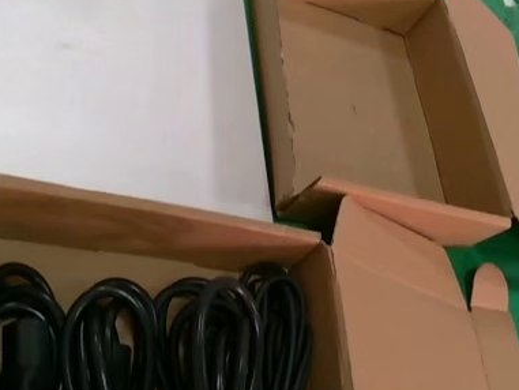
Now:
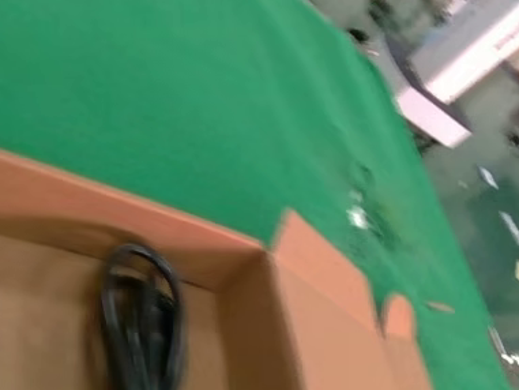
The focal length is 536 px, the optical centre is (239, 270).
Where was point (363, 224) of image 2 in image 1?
[511, 3]
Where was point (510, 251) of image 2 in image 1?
out of view
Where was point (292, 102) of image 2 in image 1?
out of view
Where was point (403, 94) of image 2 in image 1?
out of view
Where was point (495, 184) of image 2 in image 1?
out of view
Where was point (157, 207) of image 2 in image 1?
out of view
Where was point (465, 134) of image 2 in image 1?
out of view
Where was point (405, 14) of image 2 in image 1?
out of view
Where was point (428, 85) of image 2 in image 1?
out of view
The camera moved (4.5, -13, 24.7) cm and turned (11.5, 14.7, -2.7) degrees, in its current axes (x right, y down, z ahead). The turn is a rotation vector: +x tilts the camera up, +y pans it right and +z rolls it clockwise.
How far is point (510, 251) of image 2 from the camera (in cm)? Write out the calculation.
In image 1: out of view, so can't triangulate
Depth ~ 323.6 cm
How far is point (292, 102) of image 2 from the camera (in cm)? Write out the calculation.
In image 1: out of view, so can't triangulate
Depth ~ 57.4 cm
